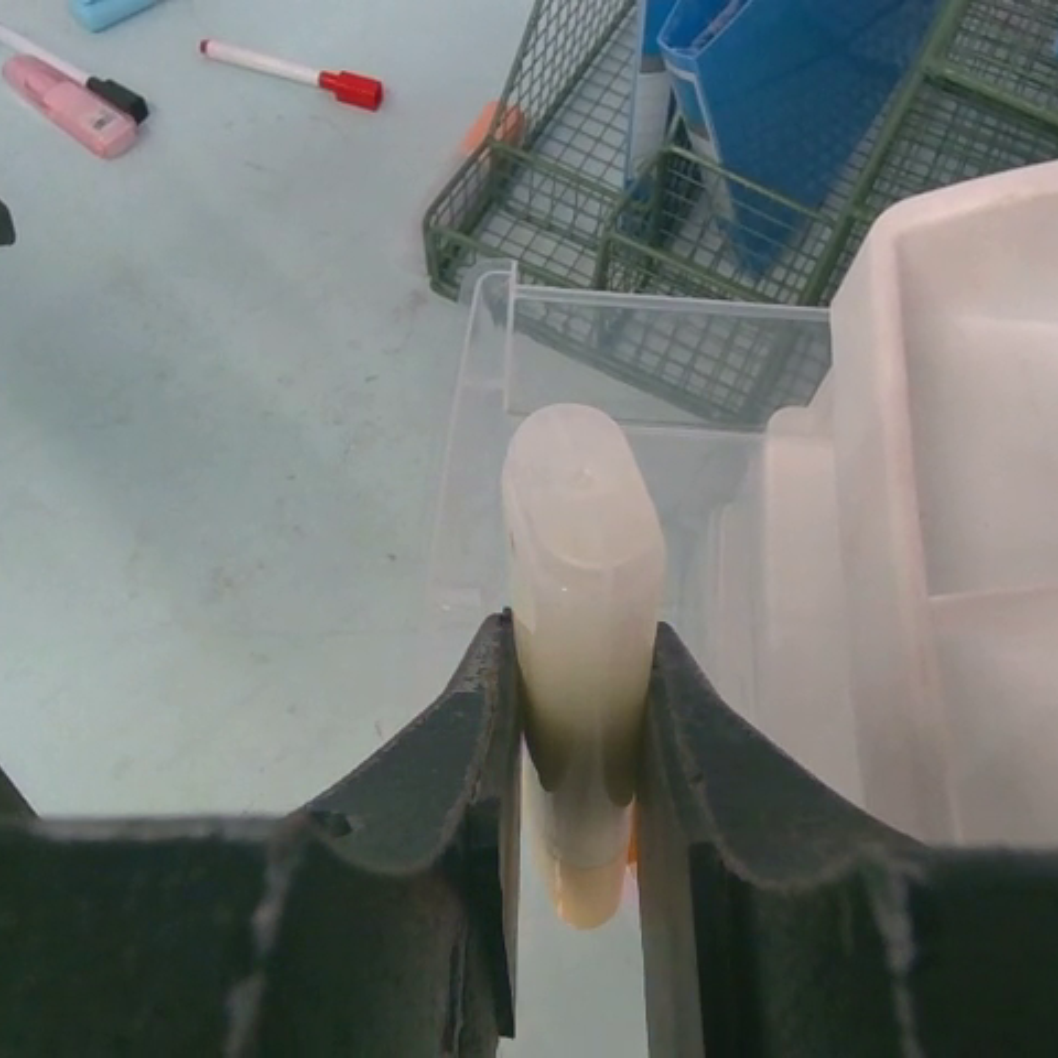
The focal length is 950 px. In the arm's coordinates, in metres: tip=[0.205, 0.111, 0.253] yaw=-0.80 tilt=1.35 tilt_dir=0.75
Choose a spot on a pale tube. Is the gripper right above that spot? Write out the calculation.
Pale tube: pixel (578, 505)
Where the gripper would land: (586, 636)
Error right in the image ≈ -0.005 m
Error up in the image ≈ -0.002 m
Image right, in the arm's axes = (cos(yaw), sin(yaw)) = (cos(-0.80), sin(-0.80)) = (0.697, -0.717)
Image up, in the arm's axes = (-sin(yaw), cos(yaw)) = (0.717, 0.697)
Move = error right · image right + error up · image up = -0.005 · (0.697, -0.717) + (-0.002) · (0.717, 0.697) = (-0.005, 0.002) m
New position = tip + move = (0.205, 0.111) + (-0.005, 0.002) = (0.200, 0.113) m
Distance to move = √((-0.005)² + 0.002²) = 0.005 m
Lined up (within 0.02 m)? 0.005 < 0.02, so yes
